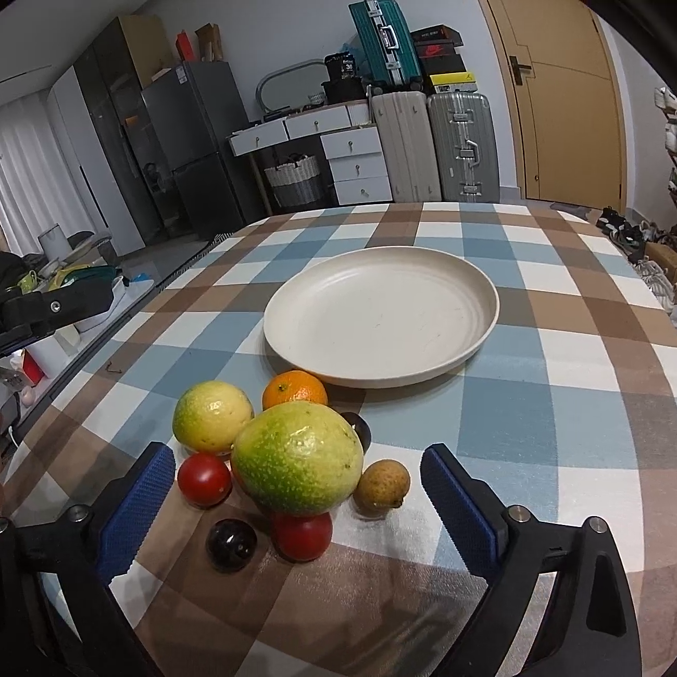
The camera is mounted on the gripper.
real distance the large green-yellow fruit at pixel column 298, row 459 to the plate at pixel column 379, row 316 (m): 0.187
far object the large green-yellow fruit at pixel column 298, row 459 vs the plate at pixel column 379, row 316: plate
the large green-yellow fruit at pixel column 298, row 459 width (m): 0.050
